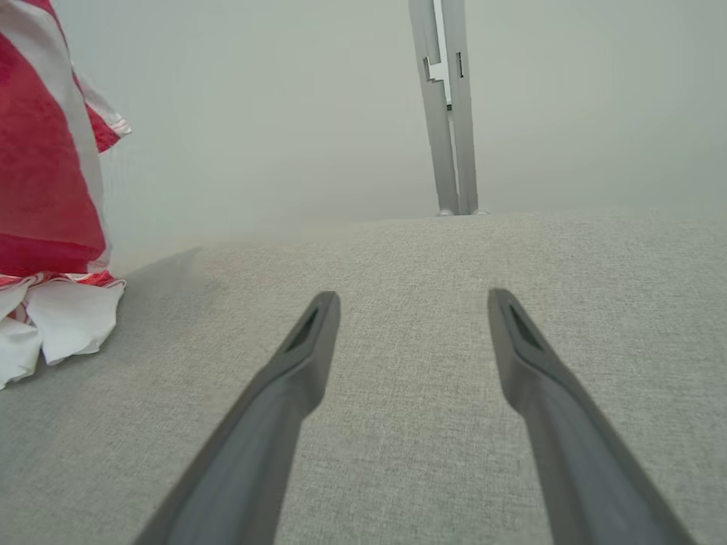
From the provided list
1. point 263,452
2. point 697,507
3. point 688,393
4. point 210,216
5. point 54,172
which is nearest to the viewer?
point 263,452

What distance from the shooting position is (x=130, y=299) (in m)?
0.396

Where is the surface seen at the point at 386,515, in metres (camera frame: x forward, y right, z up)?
(0.163, 0.010, -0.106)

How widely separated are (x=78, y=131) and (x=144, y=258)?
23.8 cm

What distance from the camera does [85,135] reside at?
298 mm

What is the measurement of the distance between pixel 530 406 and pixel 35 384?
15.16 inches

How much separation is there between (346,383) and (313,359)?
147mm

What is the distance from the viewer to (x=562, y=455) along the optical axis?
0.201 feet

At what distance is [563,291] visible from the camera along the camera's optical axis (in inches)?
9.65

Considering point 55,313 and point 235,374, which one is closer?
point 235,374

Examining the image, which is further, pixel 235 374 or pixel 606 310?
pixel 235 374

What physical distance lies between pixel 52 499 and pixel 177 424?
2.97 inches

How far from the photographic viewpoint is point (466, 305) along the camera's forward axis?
25.7 centimetres

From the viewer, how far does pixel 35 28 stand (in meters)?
0.249

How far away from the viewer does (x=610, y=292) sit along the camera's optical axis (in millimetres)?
234

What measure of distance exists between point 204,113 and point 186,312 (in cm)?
58.5

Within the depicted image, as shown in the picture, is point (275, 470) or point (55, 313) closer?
point (275, 470)

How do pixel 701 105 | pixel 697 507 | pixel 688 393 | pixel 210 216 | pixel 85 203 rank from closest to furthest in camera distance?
pixel 697 507
pixel 688 393
pixel 85 203
pixel 701 105
pixel 210 216

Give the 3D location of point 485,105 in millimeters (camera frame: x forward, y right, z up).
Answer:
(581, 195, 267)

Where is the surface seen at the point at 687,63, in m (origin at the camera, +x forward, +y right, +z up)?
(0.456, 0.440, 0.286)

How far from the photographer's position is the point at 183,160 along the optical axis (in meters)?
0.864

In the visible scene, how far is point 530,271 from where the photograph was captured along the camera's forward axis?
0.274m

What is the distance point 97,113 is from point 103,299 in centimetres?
16.7
